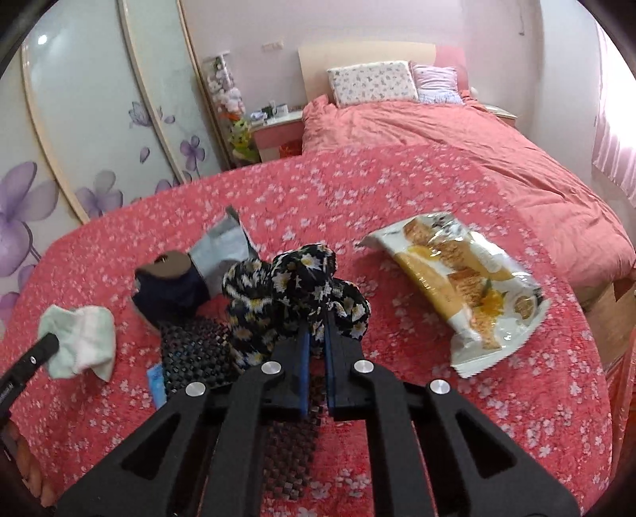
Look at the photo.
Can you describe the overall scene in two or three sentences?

A black gripper reaches over a table covered in a red floral cloth, where several fabric items and a shiny packet are lying. Behind the table is a bedroom with a pink-covered bed, two pillows and a bedside table. Curved panels decorated with purple flowers stand on the left.

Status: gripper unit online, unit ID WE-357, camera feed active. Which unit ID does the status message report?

The status message reports unit ID WE-357.

Which is nearer to us in this shot, the daisy-print scrunchie at 294,286 or the spot at 462,286?

The daisy-print scrunchie at 294,286 is nearer.

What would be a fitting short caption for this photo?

Gripper over a bedroom table

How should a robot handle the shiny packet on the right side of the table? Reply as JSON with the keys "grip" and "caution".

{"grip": "pinch gently by an edge", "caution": "avoid squeezing hard, as the packet could tear or its contents could be crushed"}

